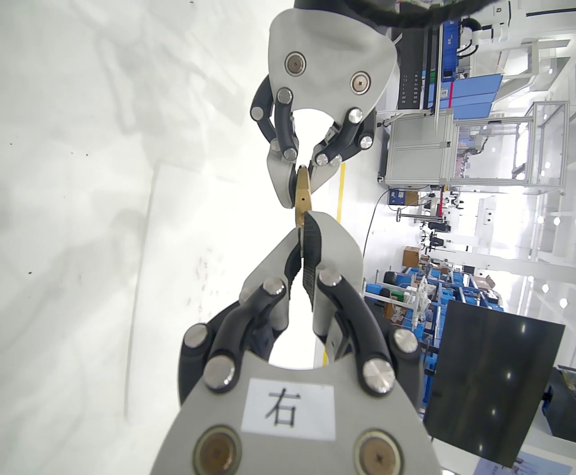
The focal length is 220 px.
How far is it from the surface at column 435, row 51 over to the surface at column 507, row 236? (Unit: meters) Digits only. 5.62
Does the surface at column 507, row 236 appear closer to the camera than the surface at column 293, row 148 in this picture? No.
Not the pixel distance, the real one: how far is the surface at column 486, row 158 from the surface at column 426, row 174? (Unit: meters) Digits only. 0.74
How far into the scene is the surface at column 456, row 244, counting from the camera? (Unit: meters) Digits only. 6.17
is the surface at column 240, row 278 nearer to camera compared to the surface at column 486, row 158 Yes.
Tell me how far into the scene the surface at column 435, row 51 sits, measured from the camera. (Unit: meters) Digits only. 2.39
